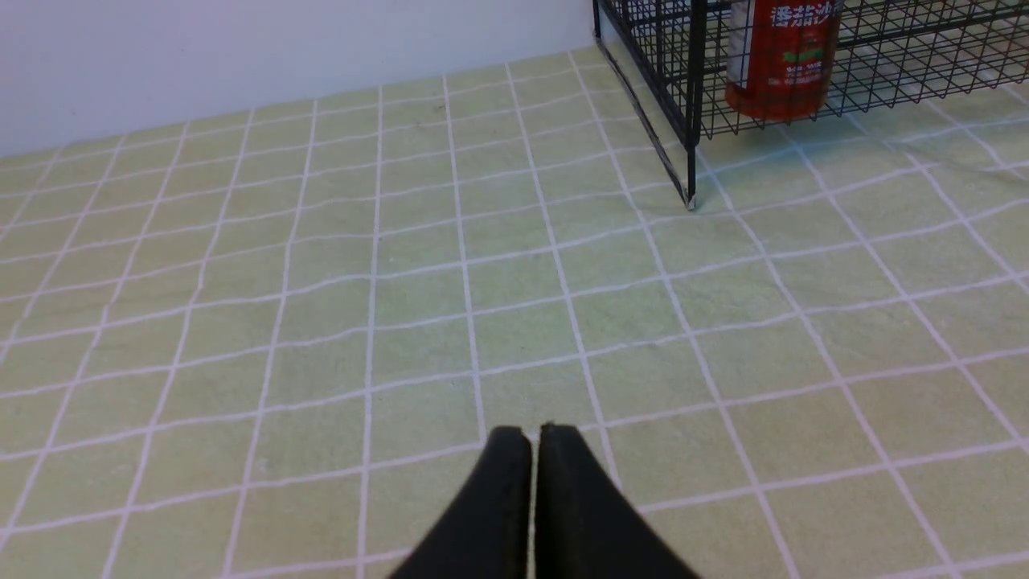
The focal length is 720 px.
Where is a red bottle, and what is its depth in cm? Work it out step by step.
Location: (784, 30)
Endpoints: (729, 55), (832, 62)
Apparent size = sqrt((832 - 729)^2 + (62 - 55)^2) = 103 px
Real size: about 4.8 cm
Distance = focal length * real size / apparent size = 720 * 4.8 / 103 = 33.6 cm
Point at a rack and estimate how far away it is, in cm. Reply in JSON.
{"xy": [923, 49], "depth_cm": 48.8}
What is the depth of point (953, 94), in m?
0.442
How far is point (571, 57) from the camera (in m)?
0.551
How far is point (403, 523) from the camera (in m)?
0.271
